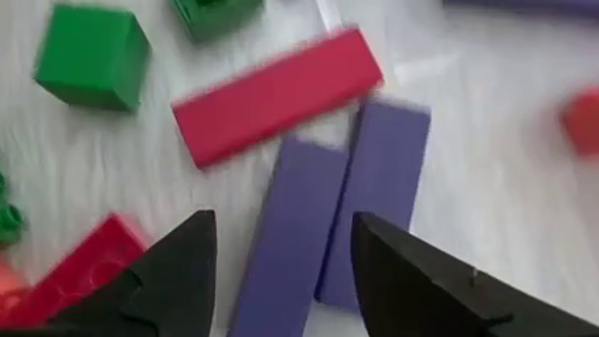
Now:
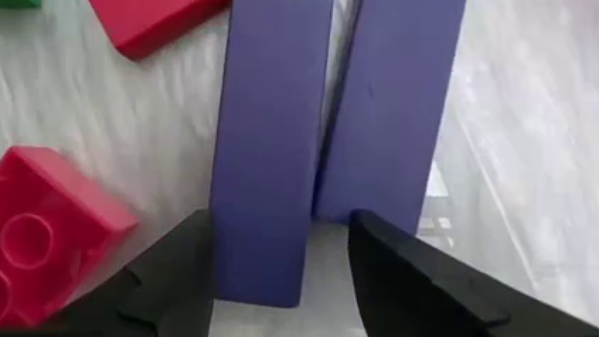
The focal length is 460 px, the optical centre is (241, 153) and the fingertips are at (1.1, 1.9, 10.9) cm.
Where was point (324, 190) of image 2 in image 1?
[326, 279]
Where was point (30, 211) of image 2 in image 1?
[114, 258]
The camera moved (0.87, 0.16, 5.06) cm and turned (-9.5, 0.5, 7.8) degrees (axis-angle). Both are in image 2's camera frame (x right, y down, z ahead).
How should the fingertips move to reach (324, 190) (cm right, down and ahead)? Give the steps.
In image 1: (326, 279)
Lens distortion: small
With the camera's turn undone = (326, 279) rotated by (9.5, -0.5, -7.8) degrees = (330, 188)
Shift in x = 330 - 324 = 6 px, too small to triangulate
Estimated depth ≈ 11.0 cm
Right of the camera = (x - centre x) * depth / focal length = (324 - 241) * 11.0 / 460 = 2.0 cm
Down from the camera = (y - centre y) * depth / focal length = (190 - 153) * 11.0 / 460 = 0.9 cm
From the fingertips = (right, down, depth) - fingertips = (2.0, 0.9, 11.0) - (1.1, 1.9, 10.9) = (0.9, -1.0, 0.1) cm
If I closed now, would that point be between the fingertips? yes
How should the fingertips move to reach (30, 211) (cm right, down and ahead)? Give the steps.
In image 1: (114, 258)
Lens distortion: small
With the camera's turn undone = (114, 258) rotated by (9.5, -0.5, -7.8) degrees = (123, 196)
Shift in x = 123 - 30 = 93 px
Pixels from centre = 123 - 241 = -118 px
Depth = (focal length * move right - pixels from centre * move ahead) / shift = (460 * 0.87 - (-118) * 5.06) / 93 = (400.2 - (-597.08)) / 93 = 997.28 / 93 = 10.7 cm
Right of the camera = (x - centre x) * depth / focal length = (30 - 241) * 10.7 / 460 = -4.9 cm
Down from the camera = (y - centre y) * depth / focal length = (211 - 153) * 10.7 / 460 = 1.3 cm
From the fingertips = (right, down, depth) - fingertips = (-4.9, 1.3, 10.7) - (1.1, 1.9, 10.9) = (-6.0, -0.6, -0.2) cm
If I closed now, would that point be between the fingertips? no
